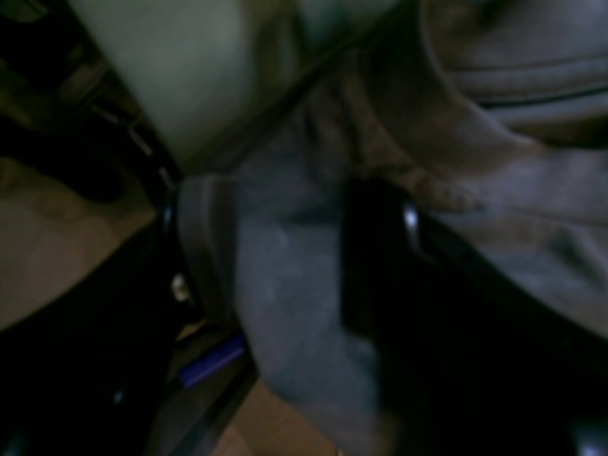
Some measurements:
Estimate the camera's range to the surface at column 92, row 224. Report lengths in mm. 1001
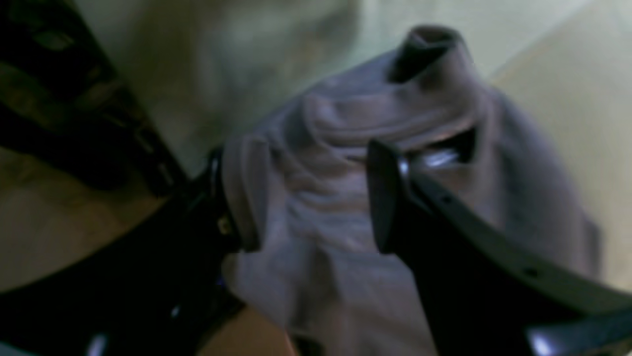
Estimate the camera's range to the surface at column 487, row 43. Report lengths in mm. 216
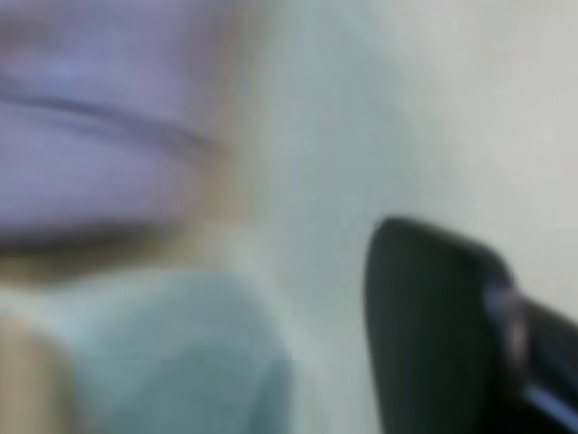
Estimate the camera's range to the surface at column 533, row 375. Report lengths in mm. 76
